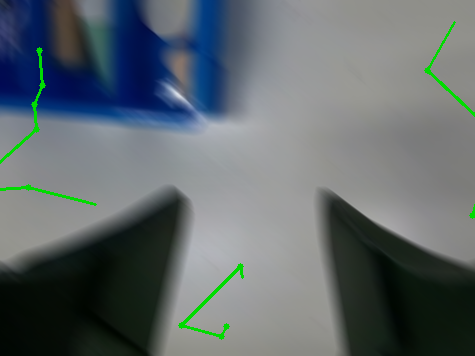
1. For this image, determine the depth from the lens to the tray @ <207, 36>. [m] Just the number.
0.269
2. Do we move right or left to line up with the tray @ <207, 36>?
left
